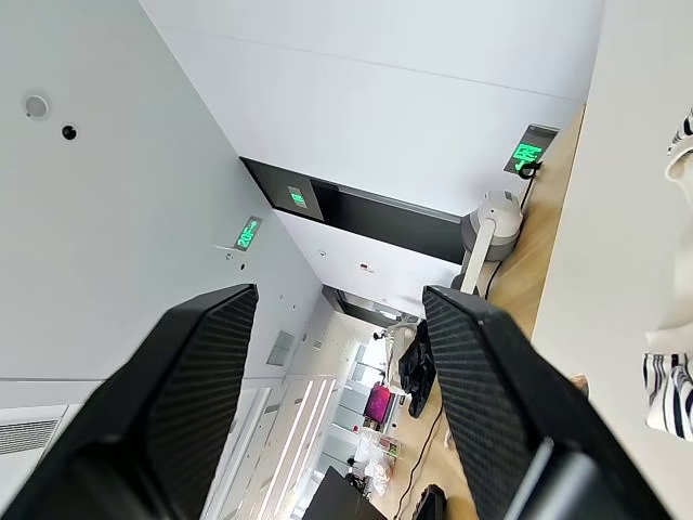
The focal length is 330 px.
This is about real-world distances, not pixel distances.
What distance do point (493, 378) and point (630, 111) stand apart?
0.461m

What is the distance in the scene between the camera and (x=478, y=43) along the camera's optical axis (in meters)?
1.150

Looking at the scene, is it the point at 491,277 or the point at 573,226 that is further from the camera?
the point at 491,277

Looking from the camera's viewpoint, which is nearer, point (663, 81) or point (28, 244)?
point (663, 81)

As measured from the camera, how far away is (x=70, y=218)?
1.599 metres

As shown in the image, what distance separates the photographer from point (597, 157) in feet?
1.334

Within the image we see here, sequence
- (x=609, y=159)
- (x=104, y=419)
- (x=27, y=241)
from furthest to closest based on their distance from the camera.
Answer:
(x=27, y=241) > (x=609, y=159) > (x=104, y=419)

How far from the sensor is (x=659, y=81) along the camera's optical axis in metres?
0.316

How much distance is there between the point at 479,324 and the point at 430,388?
3.699ft

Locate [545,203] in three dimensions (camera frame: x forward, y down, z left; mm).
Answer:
(563, -127, -342)

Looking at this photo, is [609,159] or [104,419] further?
[609,159]

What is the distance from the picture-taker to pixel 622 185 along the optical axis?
1.071 ft

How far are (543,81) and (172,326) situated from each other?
4.996ft

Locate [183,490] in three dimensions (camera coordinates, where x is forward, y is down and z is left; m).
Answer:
(0.064, 0.042, 0.032)

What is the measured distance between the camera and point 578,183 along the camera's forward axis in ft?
1.439

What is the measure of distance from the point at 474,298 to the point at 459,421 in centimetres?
3.1

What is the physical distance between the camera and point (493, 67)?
120.7cm

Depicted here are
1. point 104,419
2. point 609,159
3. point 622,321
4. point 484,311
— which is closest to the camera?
point 104,419

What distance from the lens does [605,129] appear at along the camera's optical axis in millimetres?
410

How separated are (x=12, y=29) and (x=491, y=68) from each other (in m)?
1.825

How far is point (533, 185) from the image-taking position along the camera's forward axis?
26.36 inches

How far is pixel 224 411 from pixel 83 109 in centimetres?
203.8

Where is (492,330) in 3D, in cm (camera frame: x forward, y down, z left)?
(6.8, 1.1, -3.0)
